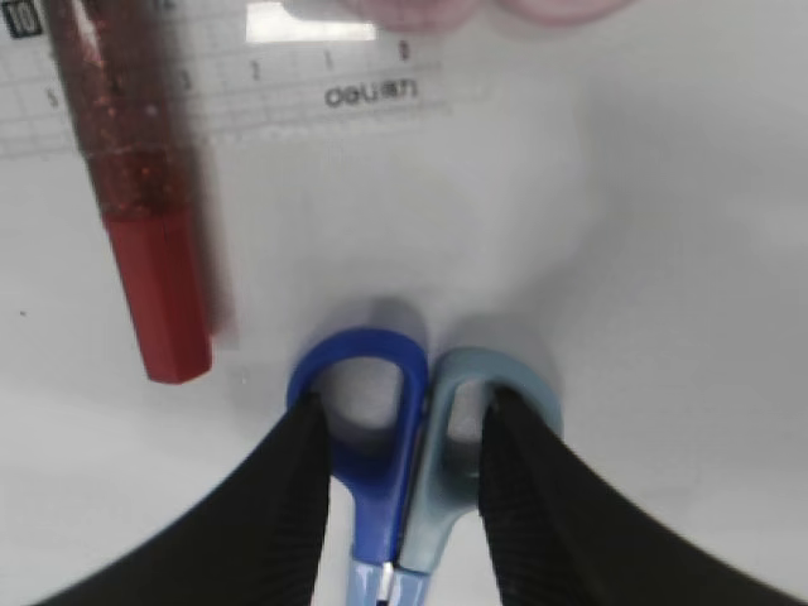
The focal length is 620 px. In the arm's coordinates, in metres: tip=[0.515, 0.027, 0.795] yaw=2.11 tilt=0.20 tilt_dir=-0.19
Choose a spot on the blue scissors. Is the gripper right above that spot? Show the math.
Blue scissors: pixel (410, 543)
Spot straight below the gripper: (400, 409)
Offset right in the image: about 0.003 m
Offset up in the image: about -0.032 m
Image right, in the arm's axes = (cos(yaw), sin(yaw)) = (cos(2.11), sin(2.11)) = (-0.513, 0.858)
Image up, in the arm's axes = (-sin(yaw), cos(yaw)) = (-0.858, -0.513)
Move = offset right * image right + offset up * image up = 0.003 * (-0.513, 0.858) + (-0.032) * (-0.858, -0.513) = (0.026, 0.019) m
New position = tip + move = (0.515, 0.027) + (0.026, 0.019) = (0.541, 0.046) m
Length of the move = sqrt(0.026^2 + 0.019^2) = 0.032 m
Lined up (within 0.02 m)? 0.032 >= 0.02, so no
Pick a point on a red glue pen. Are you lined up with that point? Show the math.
Red glue pen: pixel (105, 41)
Spot straight below the gripper: (400, 409)
Offset right in the image: about -0.040 m
Offset up in the image: about 0.068 m
Image right, in the arm's axes = (cos(yaw), sin(yaw)) = (cos(2.11), sin(2.11)) = (-0.513, 0.858)
Image up, in the arm's axes = (-sin(yaw), cos(yaw)) = (-0.858, -0.513)
Move = offset right * image right + offset up * image up = -0.040 * (-0.513, 0.858) + 0.068 * (-0.858, -0.513) = (-0.038, -0.069) m
New position = tip + move = (0.515, 0.027) + (-0.038, -0.069) = (0.477, -0.042) m
Length of the move = sqrt((-0.038)^2 + (-0.069)^2) = 0.079 m
Lined up (within 0.02 m)? 0.079 >= 0.02, so no
